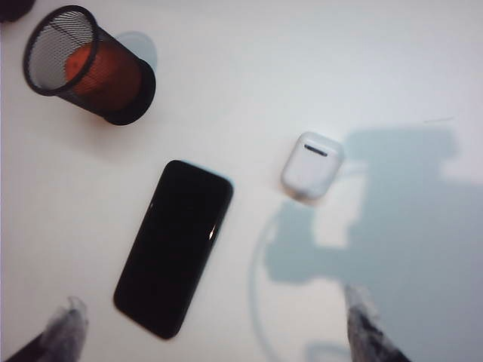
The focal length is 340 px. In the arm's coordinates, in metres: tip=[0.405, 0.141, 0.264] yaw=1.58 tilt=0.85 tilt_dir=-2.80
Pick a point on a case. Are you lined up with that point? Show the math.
Case: at (311, 165)
Spot straight below the gripper: (327, 282)
Error right in the image ≈ -0.006 m
Error up in the image ≈ 0.098 m
Image right, in the arm's axes = (cos(yaw), sin(yaw)) = (cos(1.58), sin(1.58)) = (-0.009, 1.000)
Image up, in the arm's axes = (-sin(yaw), cos(yaw)) = (-1.000, -0.009)
Move = error right × image right + error up × image up = -0.006 × (-0.009, 1.000) + 0.098 × (-1.000, -0.009) = (-0.098, -0.007) m
Goal = tip + move = (0.405, 0.141) + (-0.098, -0.007) = (0.307, 0.134) m
Distance to move = √((-0.098)² + (-0.007)²) = 0.098 m
Lined up (within 0.02 m)? 0.098 ≥ 0.02, so no
